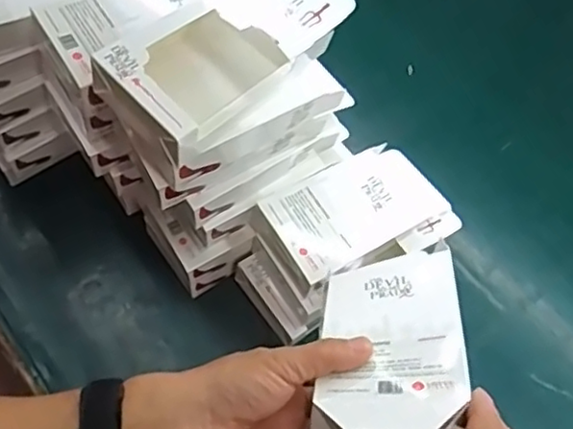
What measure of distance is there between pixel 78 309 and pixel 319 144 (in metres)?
0.305

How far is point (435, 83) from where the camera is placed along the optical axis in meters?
0.829

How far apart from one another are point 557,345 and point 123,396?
1.577 ft

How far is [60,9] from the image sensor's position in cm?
53.1

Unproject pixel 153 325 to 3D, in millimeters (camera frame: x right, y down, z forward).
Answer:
(-141, 118, 679)

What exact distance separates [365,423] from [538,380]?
0.352 meters

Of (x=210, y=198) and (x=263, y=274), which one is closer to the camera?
(x=210, y=198)

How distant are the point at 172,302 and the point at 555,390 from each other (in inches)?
15.84

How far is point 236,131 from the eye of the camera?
19.65 inches

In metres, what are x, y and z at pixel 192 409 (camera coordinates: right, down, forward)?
(-0.057, 0.119, 0.392)

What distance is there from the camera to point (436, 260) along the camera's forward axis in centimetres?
48.6

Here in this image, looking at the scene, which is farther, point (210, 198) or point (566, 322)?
point (566, 322)

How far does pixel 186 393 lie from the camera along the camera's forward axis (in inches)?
15.56

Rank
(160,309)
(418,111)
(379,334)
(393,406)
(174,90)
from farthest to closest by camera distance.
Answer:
(418,111) > (160,309) > (174,90) > (379,334) > (393,406)

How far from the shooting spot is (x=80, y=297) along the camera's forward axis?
0.681 metres

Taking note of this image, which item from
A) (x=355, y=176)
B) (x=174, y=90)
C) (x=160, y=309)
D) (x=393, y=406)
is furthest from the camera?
(x=160, y=309)

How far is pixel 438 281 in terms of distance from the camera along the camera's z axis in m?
0.470

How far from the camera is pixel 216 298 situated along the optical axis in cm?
69.7

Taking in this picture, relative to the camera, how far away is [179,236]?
0.627 meters

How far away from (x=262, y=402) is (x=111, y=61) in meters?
0.261

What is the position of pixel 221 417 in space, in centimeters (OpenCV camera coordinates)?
(-4.0, 12.4, 39.4)

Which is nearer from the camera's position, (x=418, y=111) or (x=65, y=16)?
(x=65, y=16)

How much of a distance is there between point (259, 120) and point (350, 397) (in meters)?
0.224
